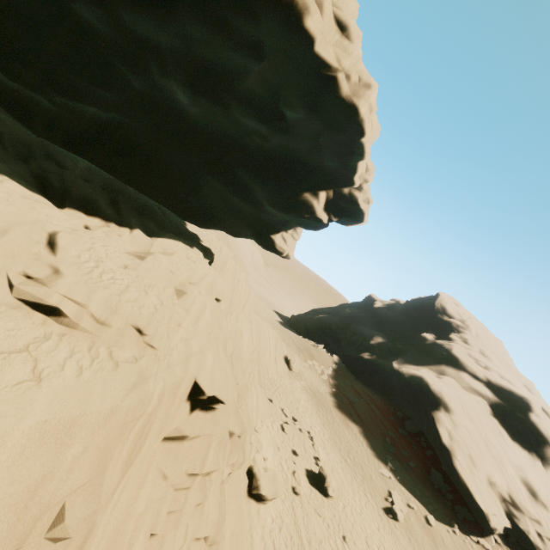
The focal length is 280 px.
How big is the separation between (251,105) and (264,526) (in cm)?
1533

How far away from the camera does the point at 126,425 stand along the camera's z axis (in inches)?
195

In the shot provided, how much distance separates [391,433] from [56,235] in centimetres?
2935

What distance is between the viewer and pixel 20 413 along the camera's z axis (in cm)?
338

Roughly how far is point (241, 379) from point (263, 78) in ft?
36.2

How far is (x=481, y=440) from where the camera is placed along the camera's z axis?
24.0 meters

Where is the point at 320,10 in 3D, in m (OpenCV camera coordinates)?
(0.96, -5.65, 5.88)

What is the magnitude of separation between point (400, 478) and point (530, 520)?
9.84m

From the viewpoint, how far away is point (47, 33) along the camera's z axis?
6238 millimetres

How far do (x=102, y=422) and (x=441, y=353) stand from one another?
131 feet

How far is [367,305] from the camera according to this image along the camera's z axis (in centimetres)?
5578

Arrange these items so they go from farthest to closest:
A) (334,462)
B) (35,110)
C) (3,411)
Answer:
(334,462), (35,110), (3,411)

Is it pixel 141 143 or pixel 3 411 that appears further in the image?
pixel 141 143

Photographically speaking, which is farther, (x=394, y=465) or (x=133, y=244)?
(x=394, y=465)

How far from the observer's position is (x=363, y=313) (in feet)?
161

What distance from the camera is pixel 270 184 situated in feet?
36.2

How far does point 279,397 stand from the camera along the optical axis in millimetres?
21812

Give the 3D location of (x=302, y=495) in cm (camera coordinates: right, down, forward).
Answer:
(143, 1126, 1405)

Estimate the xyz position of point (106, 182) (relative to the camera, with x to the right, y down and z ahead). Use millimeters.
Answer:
(-7670, -4218, 12555)

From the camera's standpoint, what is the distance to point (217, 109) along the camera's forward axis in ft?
28.8

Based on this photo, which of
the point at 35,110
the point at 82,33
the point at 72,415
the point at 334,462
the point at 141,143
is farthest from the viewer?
the point at 334,462

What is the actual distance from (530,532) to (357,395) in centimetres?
1482

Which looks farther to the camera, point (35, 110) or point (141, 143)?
point (141, 143)
